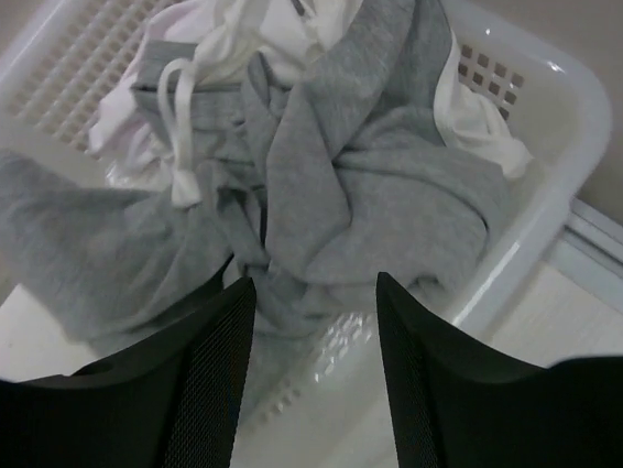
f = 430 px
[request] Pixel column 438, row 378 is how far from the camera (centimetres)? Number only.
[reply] 6.5
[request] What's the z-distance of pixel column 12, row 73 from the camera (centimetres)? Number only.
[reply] 29.9
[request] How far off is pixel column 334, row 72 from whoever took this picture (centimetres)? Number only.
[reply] 23.0
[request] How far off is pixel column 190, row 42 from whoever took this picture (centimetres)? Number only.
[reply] 30.5
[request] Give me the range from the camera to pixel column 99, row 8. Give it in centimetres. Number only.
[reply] 31.0
